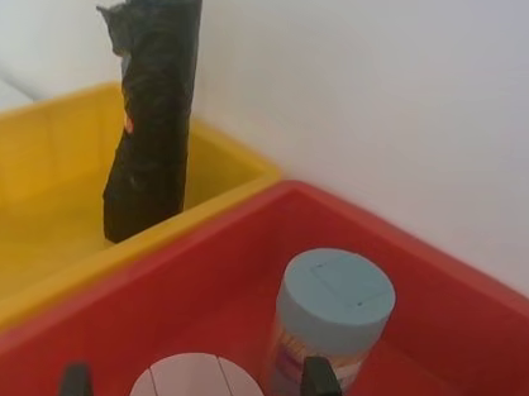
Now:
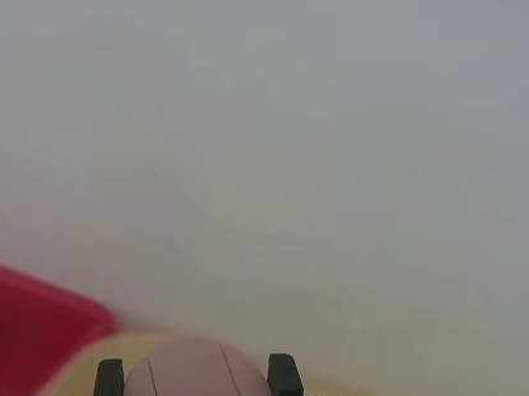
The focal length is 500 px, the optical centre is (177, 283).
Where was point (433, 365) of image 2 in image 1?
out of view
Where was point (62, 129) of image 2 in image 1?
out of view
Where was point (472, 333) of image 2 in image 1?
out of view
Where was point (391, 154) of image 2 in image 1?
out of view
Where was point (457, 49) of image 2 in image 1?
out of view
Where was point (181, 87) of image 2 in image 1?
out of view
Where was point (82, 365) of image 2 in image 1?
out of view
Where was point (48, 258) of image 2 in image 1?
[479, 228]
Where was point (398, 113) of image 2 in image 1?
out of view
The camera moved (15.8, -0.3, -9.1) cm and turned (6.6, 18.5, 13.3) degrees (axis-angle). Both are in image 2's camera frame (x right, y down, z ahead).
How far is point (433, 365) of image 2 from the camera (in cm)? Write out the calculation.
Same point in image 1: out of view, so can't triangulate
Estimated depth ≈ 28.3 cm
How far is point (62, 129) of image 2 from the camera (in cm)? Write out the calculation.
Same point in image 1: out of view, so can't triangulate
Estimated depth ≈ 31.4 cm
